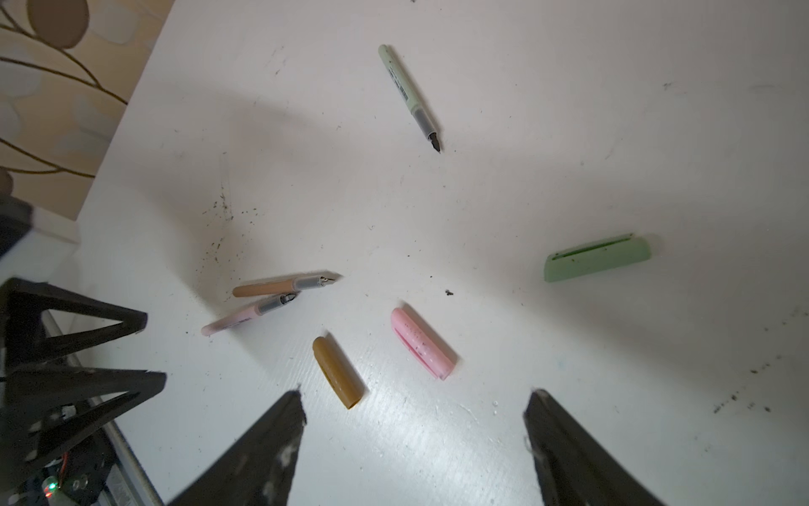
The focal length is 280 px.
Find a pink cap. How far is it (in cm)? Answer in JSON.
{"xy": [417, 341], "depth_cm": 20.3}
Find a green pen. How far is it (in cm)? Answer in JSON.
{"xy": [403, 83], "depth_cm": 25.6}
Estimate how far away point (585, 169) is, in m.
0.19
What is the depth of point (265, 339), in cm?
26.8
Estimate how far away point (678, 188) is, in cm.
17.3
